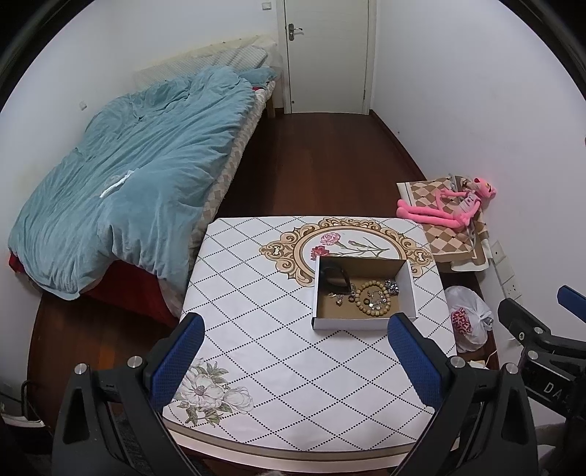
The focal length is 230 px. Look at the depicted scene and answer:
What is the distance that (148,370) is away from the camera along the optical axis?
61 millimetres

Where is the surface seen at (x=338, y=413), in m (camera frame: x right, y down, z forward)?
(0.075, 0.278, 0.299)

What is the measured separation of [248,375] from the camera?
34.8 cm

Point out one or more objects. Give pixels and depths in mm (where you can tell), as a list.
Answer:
- shallow white cardboard box (363, 324): 356 mm
- wooden bead bracelet (374, 298)
- table (256, 330): 399 mm
- blue duvet (136, 194): 414 mm

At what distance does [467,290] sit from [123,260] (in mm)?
1181

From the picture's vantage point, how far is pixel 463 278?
33.61 inches

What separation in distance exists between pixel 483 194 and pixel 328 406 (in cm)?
95.6

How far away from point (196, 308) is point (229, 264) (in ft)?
0.41

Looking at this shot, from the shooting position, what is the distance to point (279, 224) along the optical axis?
553 millimetres

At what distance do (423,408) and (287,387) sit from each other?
0.846 ft

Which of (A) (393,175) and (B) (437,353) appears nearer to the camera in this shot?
(B) (437,353)

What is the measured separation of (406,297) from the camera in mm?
380

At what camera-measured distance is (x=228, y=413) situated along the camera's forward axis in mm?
302

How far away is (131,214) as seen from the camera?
391 mm

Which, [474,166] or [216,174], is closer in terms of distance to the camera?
[216,174]

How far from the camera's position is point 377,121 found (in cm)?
192.6

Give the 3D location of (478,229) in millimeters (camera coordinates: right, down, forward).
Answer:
(811, -85, 746)

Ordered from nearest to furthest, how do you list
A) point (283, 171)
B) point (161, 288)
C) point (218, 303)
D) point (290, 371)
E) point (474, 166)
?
point (290, 371), point (218, 303), point (161, 288), point (474, 166), point (283, 171)
